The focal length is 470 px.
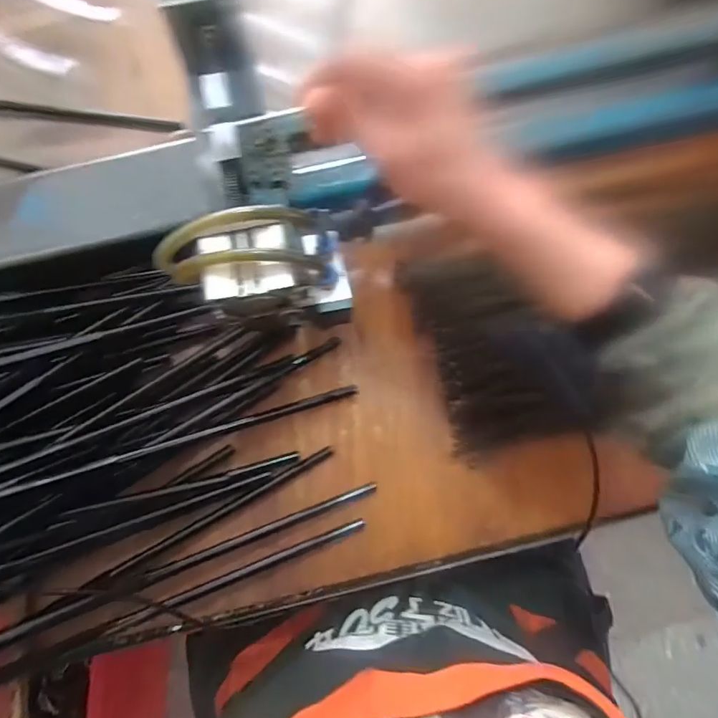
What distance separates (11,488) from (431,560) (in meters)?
0.330

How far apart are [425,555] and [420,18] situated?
757 millimetres

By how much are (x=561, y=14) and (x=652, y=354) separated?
661 millimetres

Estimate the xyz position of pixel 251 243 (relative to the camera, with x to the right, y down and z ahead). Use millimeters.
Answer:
(-65, -70, 271)

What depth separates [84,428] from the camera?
0.372 metres

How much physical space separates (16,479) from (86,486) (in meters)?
0.050

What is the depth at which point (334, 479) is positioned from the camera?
1.323ft

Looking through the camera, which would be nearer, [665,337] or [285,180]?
[665,337]

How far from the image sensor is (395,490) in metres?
0.405

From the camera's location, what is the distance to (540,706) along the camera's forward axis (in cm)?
19.9

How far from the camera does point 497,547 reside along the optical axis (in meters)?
0.402

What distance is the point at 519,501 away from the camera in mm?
407

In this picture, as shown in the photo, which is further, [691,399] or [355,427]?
[355,427]

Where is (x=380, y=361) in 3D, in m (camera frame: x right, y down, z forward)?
(0.019, 0.002, 0.419)

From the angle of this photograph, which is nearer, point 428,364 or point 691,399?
point 691,399

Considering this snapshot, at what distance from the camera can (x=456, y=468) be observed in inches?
16.30

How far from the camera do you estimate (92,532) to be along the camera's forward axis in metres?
0.367

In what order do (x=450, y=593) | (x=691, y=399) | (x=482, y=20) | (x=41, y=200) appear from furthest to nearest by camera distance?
(x=482, y=20), (x=450, y=593), (x=41, y=200), (x=691, y=399)

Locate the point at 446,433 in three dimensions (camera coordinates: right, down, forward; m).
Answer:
(0.075, 0.064, 0.418)

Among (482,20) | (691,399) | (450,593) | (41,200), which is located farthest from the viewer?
(482,20)

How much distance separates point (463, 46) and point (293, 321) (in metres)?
0.675

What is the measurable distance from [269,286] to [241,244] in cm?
3.2

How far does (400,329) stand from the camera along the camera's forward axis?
1.391 ft
